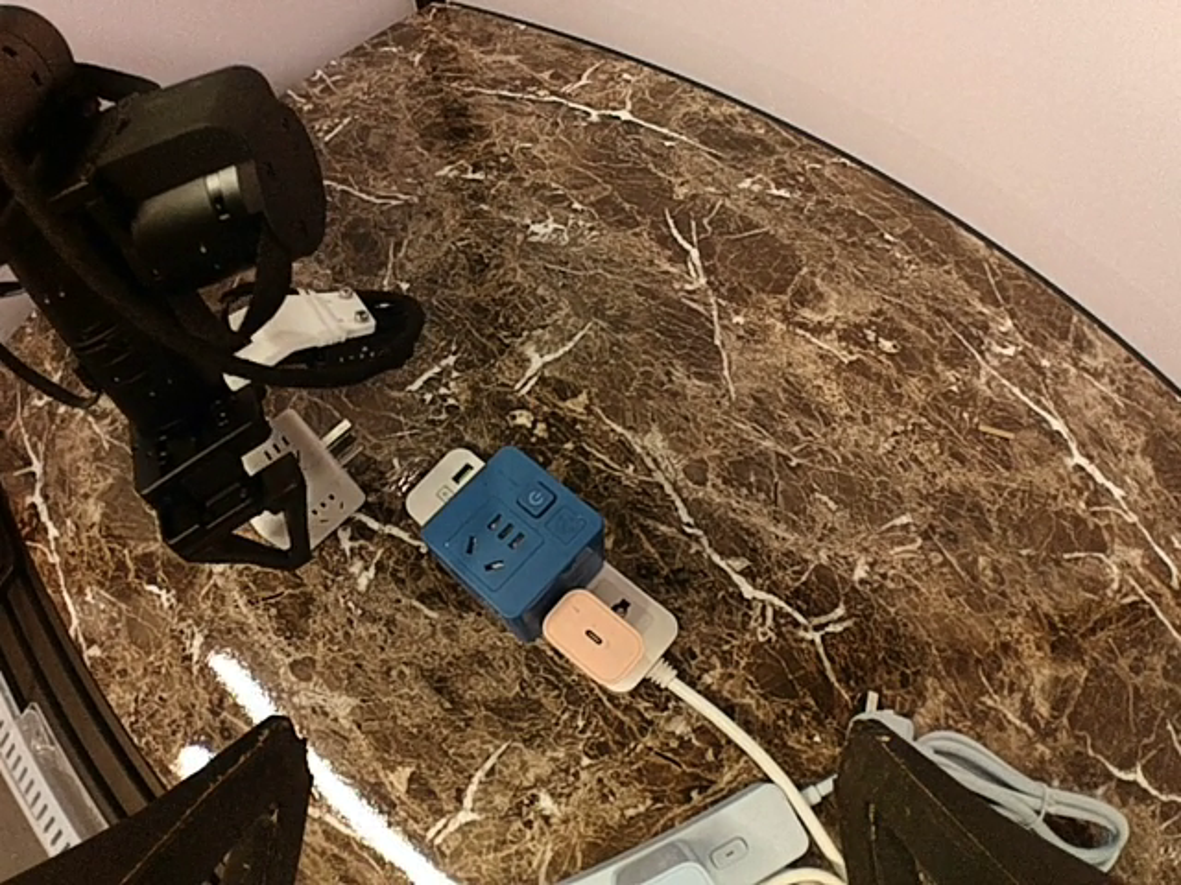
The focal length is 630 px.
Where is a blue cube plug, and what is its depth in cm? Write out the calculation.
Position in the image: (519, 539)
Endpoints: (465, 486), (571, 588)
Span in pixels = sqrt((571 - 465)^2 + (588 - 486)^2) = 147 px
Actual span: about 6.4 cm
Distance from the camera = focal length * actual span / span in pixels = 630 * 6.4 / 147 = 27.4 cm
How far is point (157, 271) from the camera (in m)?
0.175
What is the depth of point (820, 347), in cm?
40.3
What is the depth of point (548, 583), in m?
0.252
